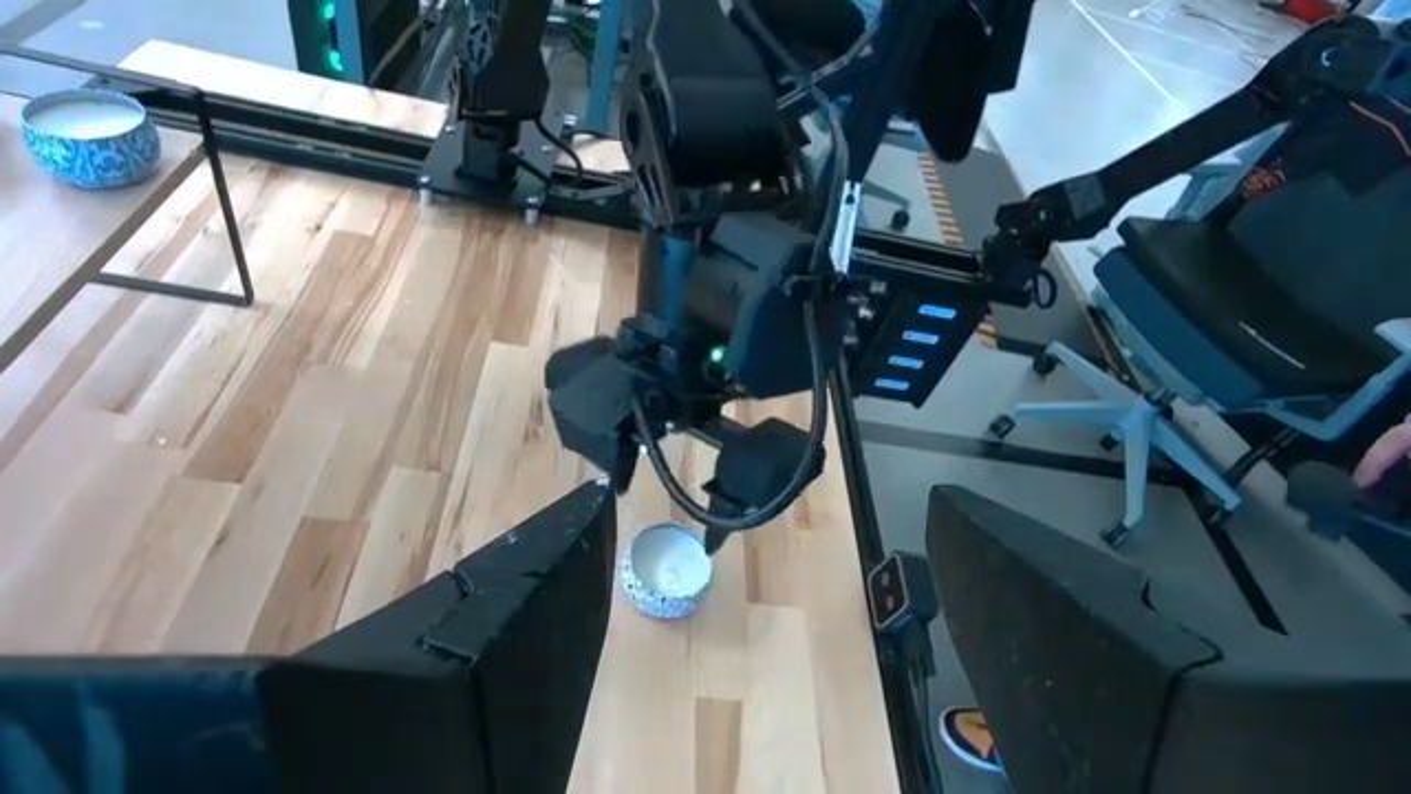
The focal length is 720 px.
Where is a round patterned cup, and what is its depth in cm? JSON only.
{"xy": [664, 561], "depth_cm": 49.5}
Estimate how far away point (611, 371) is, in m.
0.412
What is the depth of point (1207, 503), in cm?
212.0
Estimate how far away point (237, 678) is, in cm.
3.6
